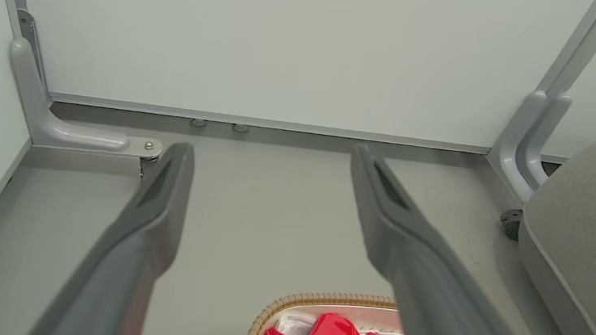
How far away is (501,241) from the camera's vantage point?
0.82m

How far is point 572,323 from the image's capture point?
0.61 m

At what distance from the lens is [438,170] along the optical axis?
3.060ft

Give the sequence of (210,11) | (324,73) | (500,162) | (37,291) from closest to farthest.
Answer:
(37,291) → (210,11) → (324,73) → (500,162)

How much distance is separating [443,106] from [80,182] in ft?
2.30

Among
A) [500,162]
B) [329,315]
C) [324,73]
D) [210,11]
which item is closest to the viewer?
[329,315]

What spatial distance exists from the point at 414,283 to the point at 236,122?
72.6cm

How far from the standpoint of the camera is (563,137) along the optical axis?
3.021 ft

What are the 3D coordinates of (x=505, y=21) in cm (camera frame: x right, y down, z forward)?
(36.2, -25.5, 69.9)

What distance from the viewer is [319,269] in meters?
0.66

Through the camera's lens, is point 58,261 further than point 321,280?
No

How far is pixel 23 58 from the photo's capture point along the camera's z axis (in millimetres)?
503

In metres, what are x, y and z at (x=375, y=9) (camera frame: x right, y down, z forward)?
(0.131, -0.264, 0.653)

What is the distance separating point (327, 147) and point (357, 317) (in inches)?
18.38

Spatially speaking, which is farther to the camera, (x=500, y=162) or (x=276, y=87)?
(x=500, y=162)

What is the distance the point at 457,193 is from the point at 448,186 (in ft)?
0.08

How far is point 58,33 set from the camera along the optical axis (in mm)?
609

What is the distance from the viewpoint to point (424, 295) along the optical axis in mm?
74

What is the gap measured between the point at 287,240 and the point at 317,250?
5.4 cm

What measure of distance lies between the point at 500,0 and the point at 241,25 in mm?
435

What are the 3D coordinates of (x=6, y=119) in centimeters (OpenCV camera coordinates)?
(-40.9, -6.6, 51.6)

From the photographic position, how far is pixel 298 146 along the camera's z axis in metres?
0.87

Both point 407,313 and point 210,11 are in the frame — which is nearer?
point 407,313
